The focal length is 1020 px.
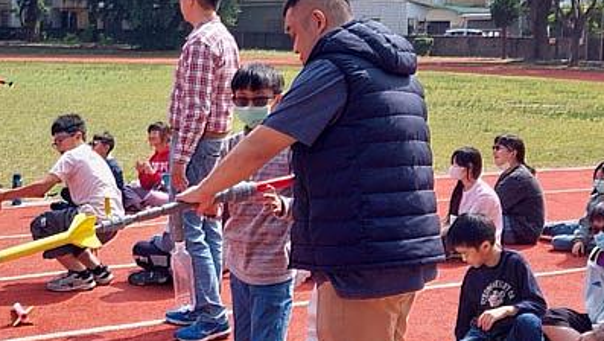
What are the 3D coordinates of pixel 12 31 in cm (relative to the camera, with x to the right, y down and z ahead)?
(-2072, -997, 7114)

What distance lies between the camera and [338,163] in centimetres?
361

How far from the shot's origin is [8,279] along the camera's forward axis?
828 cm

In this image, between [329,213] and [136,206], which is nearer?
[329,213]

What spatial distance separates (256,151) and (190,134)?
2647mm

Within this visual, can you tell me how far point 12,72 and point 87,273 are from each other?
30307 millimetres

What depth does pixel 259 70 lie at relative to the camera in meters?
5.04

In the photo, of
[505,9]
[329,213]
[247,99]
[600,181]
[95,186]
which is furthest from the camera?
[505,9]

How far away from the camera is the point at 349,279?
3670mm

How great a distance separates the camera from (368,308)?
377 cm

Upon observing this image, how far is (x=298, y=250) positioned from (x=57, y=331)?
3.64 meters

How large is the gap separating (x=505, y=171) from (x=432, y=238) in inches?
251

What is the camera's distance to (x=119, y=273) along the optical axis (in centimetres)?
857

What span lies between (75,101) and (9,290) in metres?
17.6

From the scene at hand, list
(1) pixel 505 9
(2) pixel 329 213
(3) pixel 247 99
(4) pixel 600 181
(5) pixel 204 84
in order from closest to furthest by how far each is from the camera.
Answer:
(2) pixel 329 213, (3) pixel 247 99, (5) pixel 204 84, (4) pixel 600 181, (1) pixel 505 9

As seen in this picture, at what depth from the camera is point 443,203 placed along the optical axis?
41.2ft

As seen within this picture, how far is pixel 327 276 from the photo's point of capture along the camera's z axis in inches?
147

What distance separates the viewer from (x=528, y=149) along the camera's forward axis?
17.5m

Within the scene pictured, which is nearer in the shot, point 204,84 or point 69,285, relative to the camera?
point 204,84

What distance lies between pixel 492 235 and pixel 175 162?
192 cm

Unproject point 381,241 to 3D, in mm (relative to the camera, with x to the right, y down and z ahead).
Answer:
(271, 245, 3607)

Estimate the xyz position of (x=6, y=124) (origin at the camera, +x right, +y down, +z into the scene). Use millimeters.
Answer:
(-5663, -880, 19100)

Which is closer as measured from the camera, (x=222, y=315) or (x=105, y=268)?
(x=222, y=315)
